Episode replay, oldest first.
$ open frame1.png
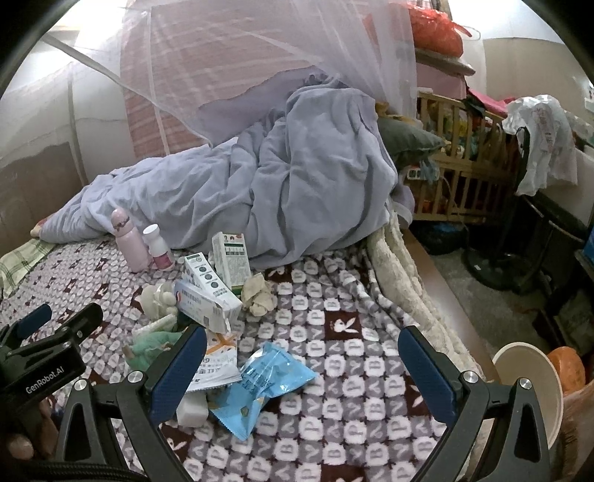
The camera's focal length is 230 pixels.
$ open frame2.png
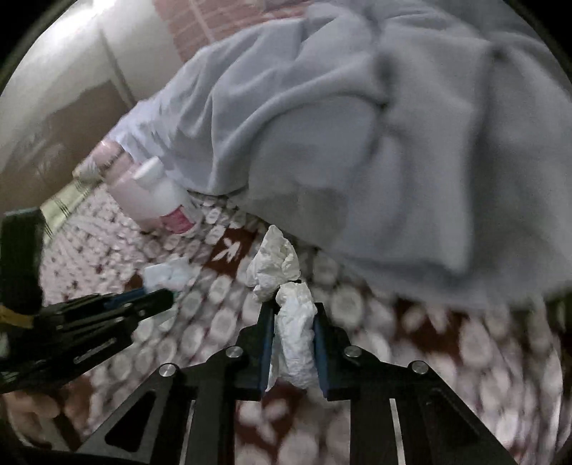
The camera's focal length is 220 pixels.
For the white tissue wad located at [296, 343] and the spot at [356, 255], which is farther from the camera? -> spot at [356, 255]
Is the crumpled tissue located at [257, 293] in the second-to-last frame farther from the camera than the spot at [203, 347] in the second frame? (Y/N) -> Y
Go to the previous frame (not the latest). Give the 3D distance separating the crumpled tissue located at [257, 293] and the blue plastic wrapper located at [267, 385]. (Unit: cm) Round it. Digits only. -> 15
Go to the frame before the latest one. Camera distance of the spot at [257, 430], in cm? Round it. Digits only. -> 19
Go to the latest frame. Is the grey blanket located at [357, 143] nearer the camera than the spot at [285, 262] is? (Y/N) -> Y
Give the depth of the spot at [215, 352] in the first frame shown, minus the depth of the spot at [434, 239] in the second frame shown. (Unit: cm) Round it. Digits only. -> 17
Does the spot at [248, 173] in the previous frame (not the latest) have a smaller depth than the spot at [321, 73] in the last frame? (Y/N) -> N
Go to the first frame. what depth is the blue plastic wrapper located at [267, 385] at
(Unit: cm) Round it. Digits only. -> 21
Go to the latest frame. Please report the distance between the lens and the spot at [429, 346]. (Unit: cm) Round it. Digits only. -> 11
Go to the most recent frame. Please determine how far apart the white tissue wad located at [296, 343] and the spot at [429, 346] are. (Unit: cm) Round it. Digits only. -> 9
